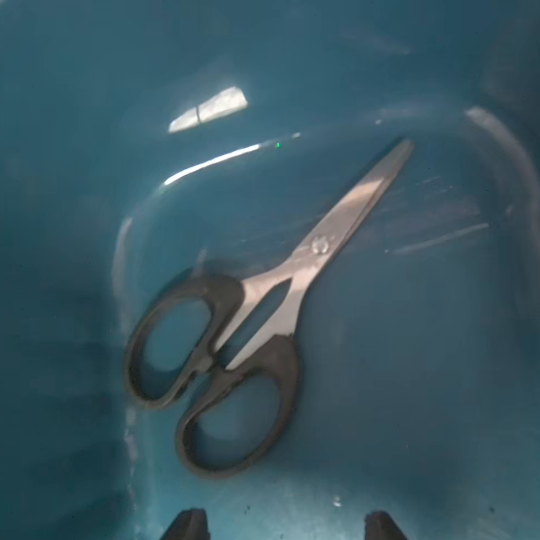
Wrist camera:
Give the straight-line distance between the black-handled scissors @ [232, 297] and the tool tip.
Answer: 71mm
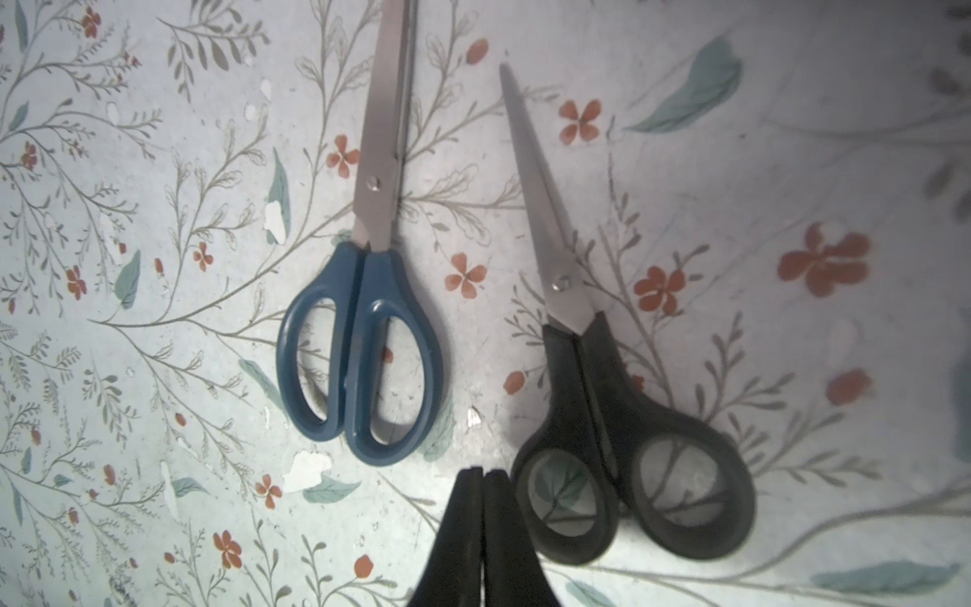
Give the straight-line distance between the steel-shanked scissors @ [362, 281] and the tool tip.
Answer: 73mm
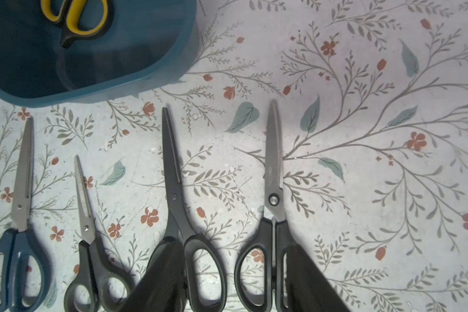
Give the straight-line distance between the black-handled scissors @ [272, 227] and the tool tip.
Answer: 115mm
